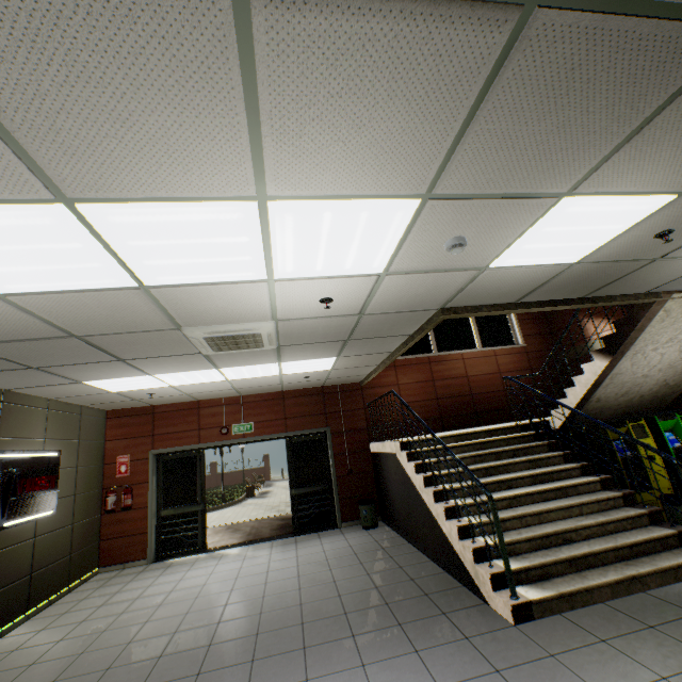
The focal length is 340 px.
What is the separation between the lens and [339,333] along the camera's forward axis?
4.57 m

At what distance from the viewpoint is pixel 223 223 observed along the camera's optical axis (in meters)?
2.10

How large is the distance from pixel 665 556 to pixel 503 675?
8.76 feet

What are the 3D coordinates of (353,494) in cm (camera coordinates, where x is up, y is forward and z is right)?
(-365, 809, 29)

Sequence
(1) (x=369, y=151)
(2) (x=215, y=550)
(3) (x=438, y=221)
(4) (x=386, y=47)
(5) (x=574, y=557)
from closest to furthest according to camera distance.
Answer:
(4) (x=386, y=47) → (1) (x=369, y=151) → (3) (x=438, y=221) → (5) (x=574, y=557) → (2) (x=215, y=550)

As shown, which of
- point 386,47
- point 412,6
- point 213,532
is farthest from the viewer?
point 213,532

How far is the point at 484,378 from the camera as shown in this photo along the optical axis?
945cm

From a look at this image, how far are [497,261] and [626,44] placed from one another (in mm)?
1841

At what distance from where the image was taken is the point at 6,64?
3.80 ft

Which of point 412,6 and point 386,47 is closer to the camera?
point 412,6

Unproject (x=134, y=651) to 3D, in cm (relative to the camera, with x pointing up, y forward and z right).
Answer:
(-344, 378, -228)

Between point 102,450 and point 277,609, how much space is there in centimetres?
559

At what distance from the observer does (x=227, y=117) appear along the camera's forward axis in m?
1.45

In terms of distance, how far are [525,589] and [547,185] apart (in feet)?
12.8

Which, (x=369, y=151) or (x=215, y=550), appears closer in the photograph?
(x=369, y=151)

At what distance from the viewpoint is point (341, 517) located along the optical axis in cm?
791

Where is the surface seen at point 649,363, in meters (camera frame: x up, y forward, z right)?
(-0.40, 5.89, 5.33)

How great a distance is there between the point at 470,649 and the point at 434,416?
6.10m

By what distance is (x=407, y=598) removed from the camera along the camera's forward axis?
13.5 ft

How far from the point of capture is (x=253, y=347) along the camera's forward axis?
14.8 feet

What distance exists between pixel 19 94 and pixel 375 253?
2.06 metres

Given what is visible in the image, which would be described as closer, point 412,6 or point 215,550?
point 412,6

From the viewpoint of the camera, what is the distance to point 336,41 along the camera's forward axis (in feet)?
4.02
